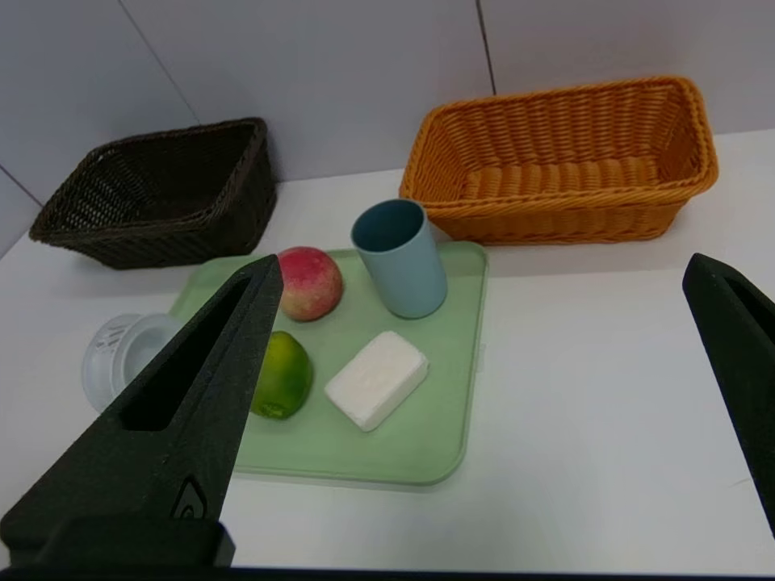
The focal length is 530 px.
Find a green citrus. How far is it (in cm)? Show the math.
Position in the image: (289, 378)
Endpoints: (274, 418), (297, 340)
Size in pixels = √((297 - 274)² + (418 - 340)²) = 81 px
Physical size ≈ 7.2 cm
Distance = focal length · physical size / size in pixels = 530 · 7.2 / 81 = 47.1 cm
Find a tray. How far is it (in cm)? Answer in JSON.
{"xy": [415, 451], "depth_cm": 43.4}
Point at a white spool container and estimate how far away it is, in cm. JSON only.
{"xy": [112, 360], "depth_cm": 45.5}
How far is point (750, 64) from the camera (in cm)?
53.1
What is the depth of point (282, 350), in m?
0.466
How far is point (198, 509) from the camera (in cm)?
7.6
